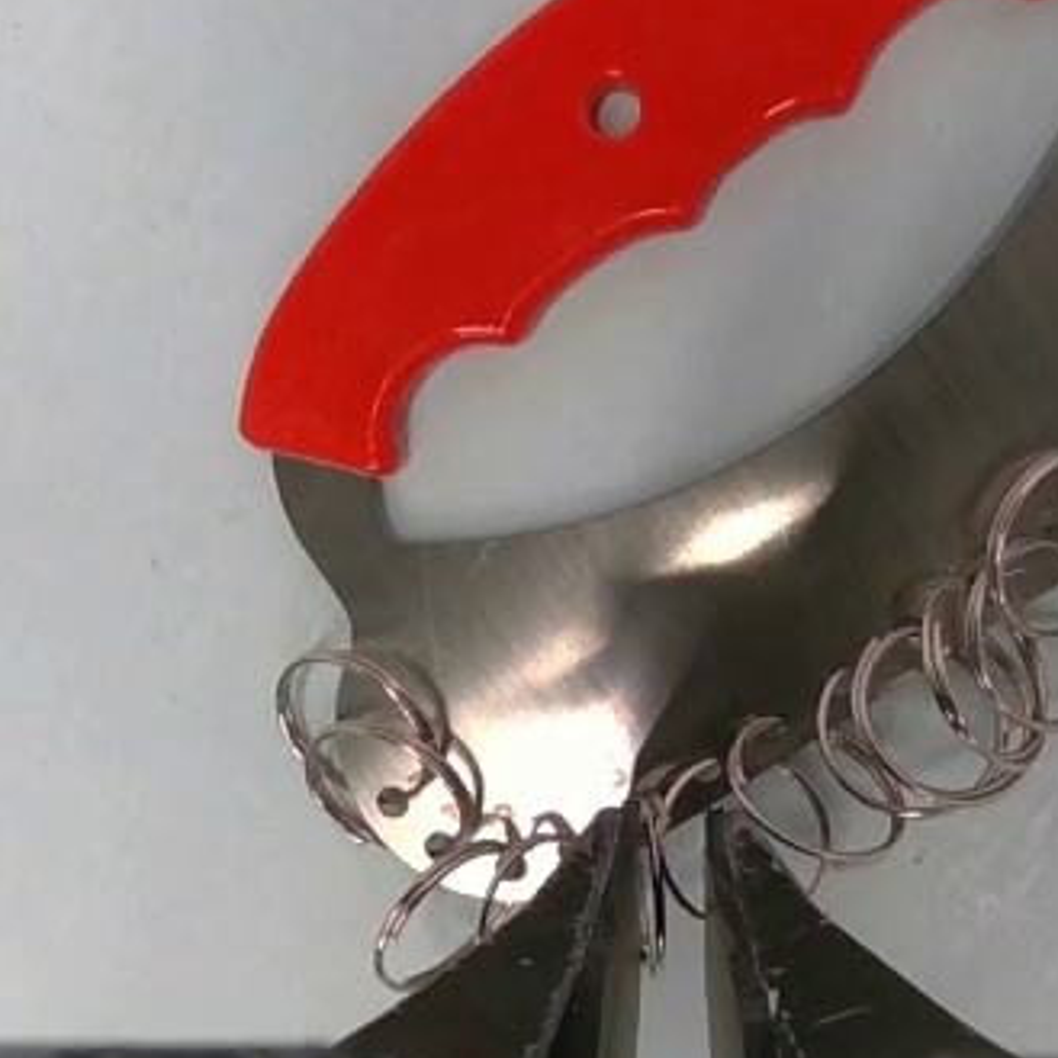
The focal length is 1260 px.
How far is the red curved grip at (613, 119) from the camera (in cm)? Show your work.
Physical span ≈ 3.0 cm
Edges: (538, 16), (690, 224)
Apparent span = √((690 − 538)² + (224 − 16)²) = 258 px
Depth = focal length × physical span / apparent span = 1260 × 3.0 / 258 = 14.7 cm
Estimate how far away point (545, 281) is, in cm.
15.1
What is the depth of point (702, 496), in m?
0.16
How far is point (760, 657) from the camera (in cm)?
15.8
